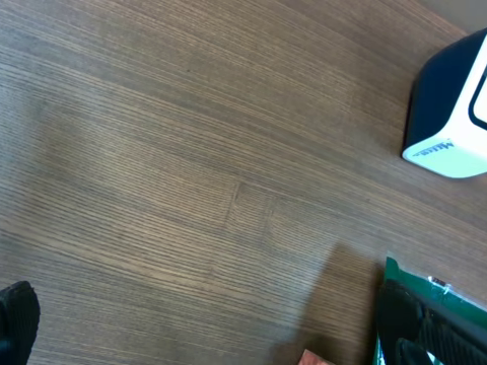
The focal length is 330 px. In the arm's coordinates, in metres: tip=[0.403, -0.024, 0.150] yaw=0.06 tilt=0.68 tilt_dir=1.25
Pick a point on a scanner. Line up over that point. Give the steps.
Scanner: pixel (478, 101)
Going straight down, the gripper lands at: (144, 262)
Error right in the image ≈ 0.272 m
Error up in the image ≈ 0.137 m
Image right, in the arm's axes = (cos(yaw), sin(yaw)) = (cos(0.06), sin(0.06)) = (0.998, 0.060)
Image up, in the arm's axes = (-sin(yaw), cos(yaw)) = (-0.060, 0.998)
Move = error right * image right + error up * image up = 0.272 * (0.998, 0.060) + 0.137 * (-0.060, 0.998) = (0.263, 0.153) m
Goal = tip + move = (0.403, -0.024) + (0.263, 0.153) = (0.666, 0.129) m
Length of the move = sqrt(0.263^2 + 0.153^2) = 0.304 m
Lined up already (within 0.02 m)? 0.304 >= 0.02, so no
